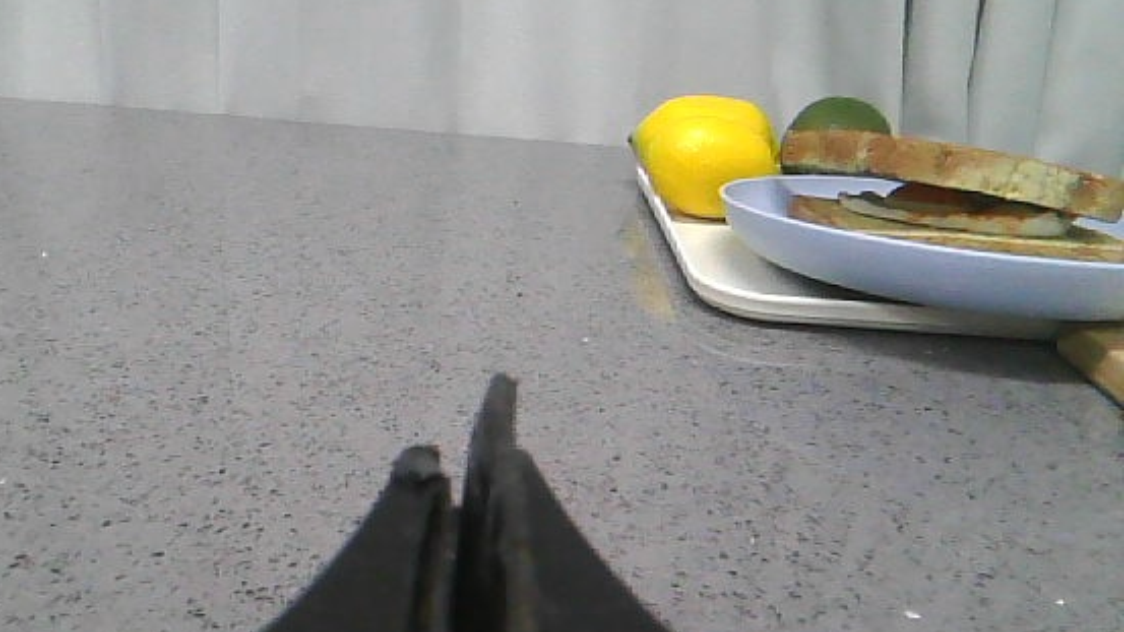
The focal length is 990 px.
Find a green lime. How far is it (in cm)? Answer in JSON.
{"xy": [832, 112], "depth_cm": 62.0}
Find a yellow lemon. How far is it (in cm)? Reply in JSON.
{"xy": [698, 155], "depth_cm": 56.3}
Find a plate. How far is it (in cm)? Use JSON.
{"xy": [909, 271], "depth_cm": 39.8}
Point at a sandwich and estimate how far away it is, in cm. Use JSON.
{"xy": [964, 196], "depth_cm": 47.1}
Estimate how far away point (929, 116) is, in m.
0.768
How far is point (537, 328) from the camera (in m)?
0.422
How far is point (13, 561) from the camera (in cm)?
25.5
